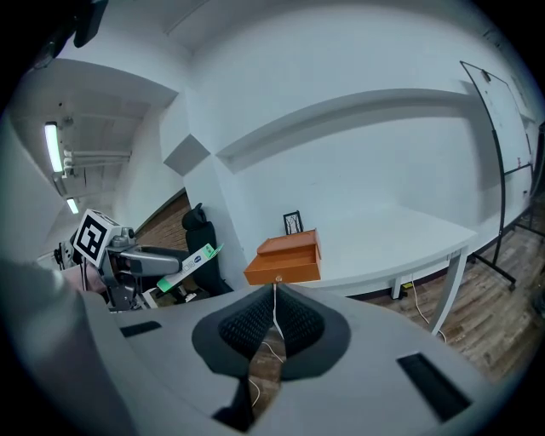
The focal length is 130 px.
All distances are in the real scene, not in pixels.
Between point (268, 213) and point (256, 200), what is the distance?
138 mm

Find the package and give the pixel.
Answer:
(189,264)

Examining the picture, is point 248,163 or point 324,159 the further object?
point 248,163

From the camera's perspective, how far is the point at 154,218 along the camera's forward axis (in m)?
1.68

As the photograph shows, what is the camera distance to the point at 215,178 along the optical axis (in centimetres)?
84.2

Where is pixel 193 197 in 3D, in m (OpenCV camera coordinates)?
(-0.643, -0.170, 0.948)

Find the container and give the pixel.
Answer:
(288, 261)

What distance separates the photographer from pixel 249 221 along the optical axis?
3.486ft

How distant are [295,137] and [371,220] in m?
0.77

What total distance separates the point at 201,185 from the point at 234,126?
48.8 cm

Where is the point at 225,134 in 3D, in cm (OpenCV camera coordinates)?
(-33.1, -59.0, 77.3)

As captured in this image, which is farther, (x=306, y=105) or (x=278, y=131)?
(x=278, y=131)

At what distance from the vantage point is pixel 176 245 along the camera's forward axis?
1.61 metres

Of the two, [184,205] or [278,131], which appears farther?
[184,205]

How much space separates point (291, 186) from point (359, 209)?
0.50 m

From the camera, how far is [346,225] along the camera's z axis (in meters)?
0.82

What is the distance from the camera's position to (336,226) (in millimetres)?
843

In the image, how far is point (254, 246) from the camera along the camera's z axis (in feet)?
3.62

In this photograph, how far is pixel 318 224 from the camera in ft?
2.91
